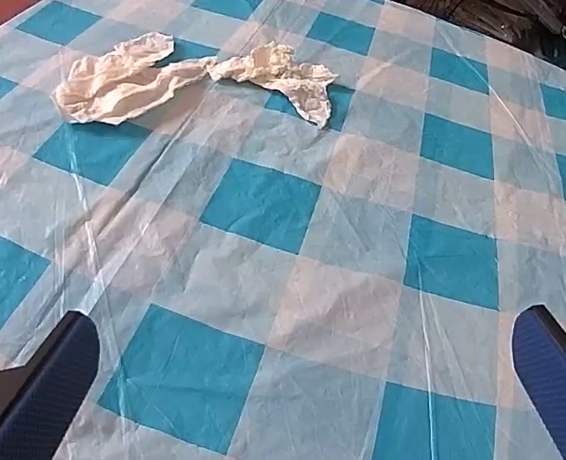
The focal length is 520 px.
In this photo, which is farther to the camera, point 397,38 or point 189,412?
point 397,38

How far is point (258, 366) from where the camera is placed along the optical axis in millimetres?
219

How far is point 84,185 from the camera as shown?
271 mm

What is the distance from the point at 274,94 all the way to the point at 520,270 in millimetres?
205

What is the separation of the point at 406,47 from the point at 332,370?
0.328 meters

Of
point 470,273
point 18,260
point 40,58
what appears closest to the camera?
point 18,260

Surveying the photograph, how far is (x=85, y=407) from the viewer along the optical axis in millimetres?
190

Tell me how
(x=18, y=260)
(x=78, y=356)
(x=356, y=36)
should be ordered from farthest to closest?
1. (x=356, y=36)
2. (x=18, y=260)
3. (x=78, y=356)

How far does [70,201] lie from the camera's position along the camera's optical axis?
261 millimetres

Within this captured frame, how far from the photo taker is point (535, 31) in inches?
50.91

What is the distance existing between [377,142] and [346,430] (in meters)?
0.201

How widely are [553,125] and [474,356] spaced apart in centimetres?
25.9

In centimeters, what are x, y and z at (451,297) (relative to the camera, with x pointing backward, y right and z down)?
(-26.0, 8.8, 3.7)

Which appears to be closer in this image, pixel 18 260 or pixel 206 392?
pixel 206 392

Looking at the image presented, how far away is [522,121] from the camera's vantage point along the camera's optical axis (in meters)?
0.389

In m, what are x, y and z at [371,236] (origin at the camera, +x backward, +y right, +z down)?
(-0.283, 0.049, 0.004)

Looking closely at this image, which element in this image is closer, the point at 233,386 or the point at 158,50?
the point at 233,386

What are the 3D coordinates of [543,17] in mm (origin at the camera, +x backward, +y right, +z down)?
(-1274, 764, -610)

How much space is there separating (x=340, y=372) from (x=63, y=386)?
0.487 ft

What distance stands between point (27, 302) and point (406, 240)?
20.1 cm

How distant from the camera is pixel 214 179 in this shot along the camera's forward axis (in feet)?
0.958

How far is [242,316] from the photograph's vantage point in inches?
9.25

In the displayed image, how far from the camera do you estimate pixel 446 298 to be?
0.259 metres
